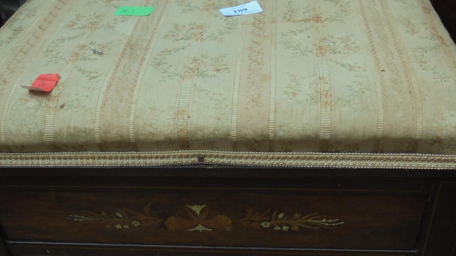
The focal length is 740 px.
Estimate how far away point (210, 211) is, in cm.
74.0
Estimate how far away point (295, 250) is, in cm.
76.3
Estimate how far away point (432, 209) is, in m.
0.70
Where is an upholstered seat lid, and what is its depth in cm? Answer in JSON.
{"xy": [221, 77], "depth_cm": 71.0}
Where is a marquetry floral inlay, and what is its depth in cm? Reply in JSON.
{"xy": [204, 219], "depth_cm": 74.8}
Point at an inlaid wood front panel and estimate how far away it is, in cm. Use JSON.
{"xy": [213, 216], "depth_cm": 74.4}
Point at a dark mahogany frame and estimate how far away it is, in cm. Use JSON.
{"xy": [222, 186], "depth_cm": 71.8}
